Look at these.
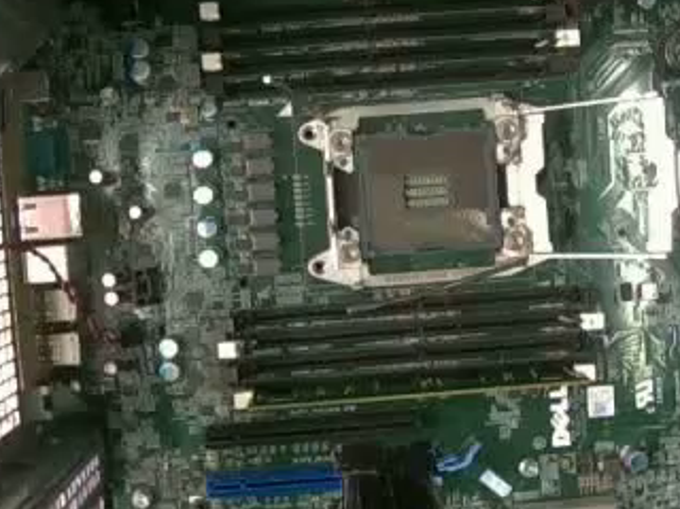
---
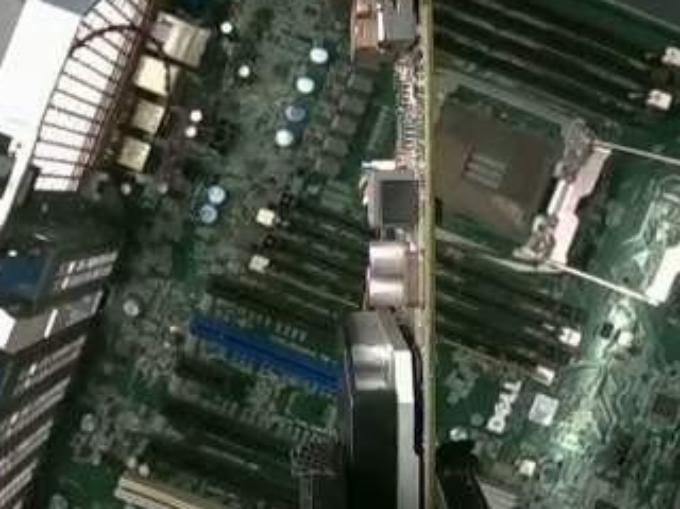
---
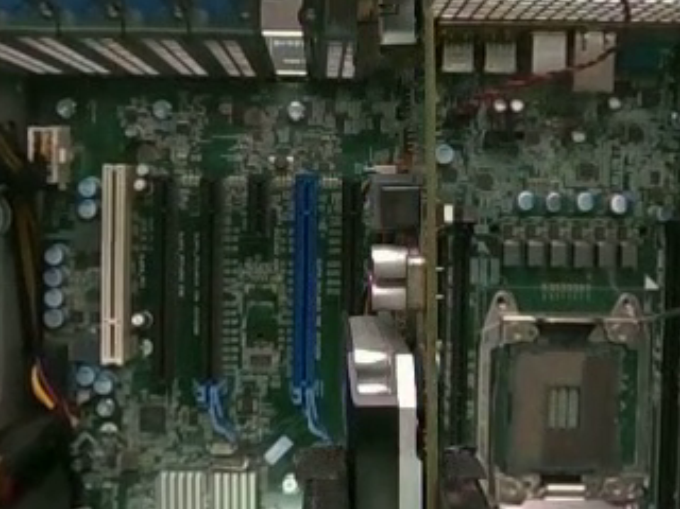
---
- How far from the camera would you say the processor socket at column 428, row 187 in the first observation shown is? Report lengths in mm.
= 348
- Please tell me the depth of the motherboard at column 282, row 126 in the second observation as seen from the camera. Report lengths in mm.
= 387
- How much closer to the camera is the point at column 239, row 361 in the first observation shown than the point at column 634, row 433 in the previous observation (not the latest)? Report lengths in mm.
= 55
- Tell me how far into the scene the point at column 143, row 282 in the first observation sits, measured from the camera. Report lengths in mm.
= 344
